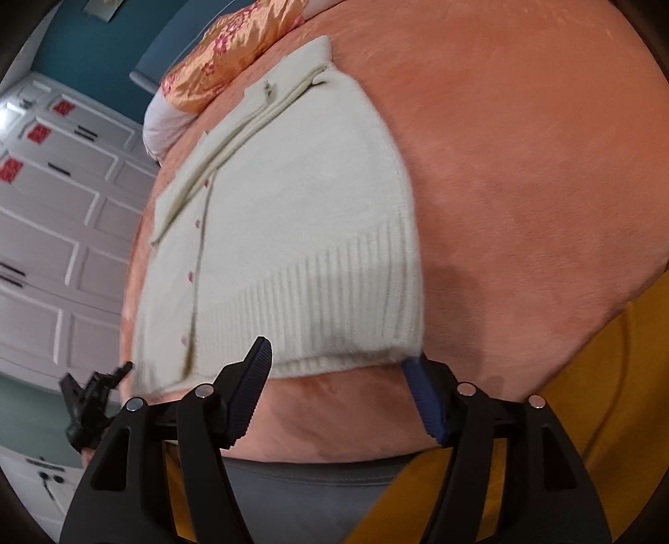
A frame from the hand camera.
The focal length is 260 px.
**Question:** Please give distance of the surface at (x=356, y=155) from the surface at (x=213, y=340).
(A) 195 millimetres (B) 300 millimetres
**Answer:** (A) 195 millimetres

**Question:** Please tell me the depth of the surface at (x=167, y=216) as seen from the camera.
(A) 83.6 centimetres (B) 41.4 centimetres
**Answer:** (B) 41.4 centimetres

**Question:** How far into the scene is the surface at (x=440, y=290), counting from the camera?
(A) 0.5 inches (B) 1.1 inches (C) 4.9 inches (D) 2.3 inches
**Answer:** (C) 4.9 inches

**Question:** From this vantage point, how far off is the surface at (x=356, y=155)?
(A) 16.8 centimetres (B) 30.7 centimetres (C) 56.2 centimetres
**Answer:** (A) 16.8 centimetres

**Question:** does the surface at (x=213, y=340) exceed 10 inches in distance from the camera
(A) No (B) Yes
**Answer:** (A) No

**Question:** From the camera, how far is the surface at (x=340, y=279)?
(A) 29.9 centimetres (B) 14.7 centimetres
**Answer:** (B) 14.7 centimetres

